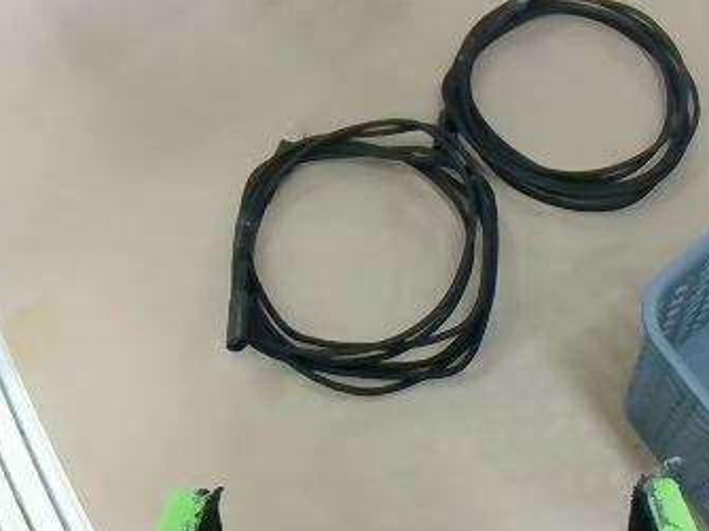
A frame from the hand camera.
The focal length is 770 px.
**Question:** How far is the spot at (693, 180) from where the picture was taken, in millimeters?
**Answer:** 444 mm.

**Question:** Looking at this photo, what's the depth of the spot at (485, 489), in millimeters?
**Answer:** 387 mm.

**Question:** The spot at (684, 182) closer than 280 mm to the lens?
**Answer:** No.

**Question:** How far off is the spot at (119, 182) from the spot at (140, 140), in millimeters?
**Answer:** 36 mm.

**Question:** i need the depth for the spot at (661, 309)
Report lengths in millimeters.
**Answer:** 306 mm.

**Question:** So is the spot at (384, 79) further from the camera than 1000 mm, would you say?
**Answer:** No.

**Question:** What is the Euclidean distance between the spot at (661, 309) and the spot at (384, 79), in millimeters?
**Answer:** 277 mm.

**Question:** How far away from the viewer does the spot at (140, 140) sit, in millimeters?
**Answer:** 528 mm.

